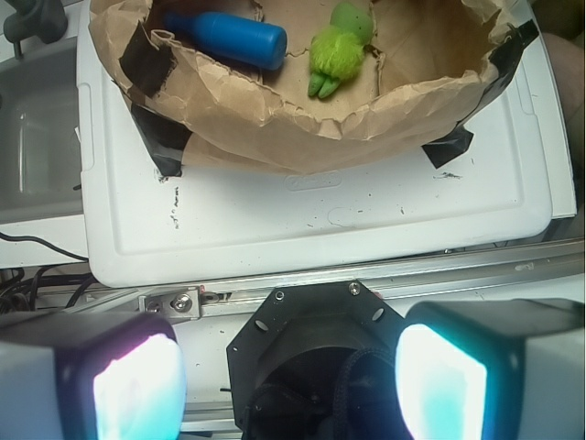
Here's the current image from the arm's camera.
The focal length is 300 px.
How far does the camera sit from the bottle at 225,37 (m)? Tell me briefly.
Roughly 0.237 m.
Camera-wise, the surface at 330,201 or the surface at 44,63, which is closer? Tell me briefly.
Pretty sure it's the surface at 330,201.
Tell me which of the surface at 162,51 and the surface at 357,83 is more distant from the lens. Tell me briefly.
The surface at 357,83 is the more distant one.
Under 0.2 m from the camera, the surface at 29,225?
Nope.
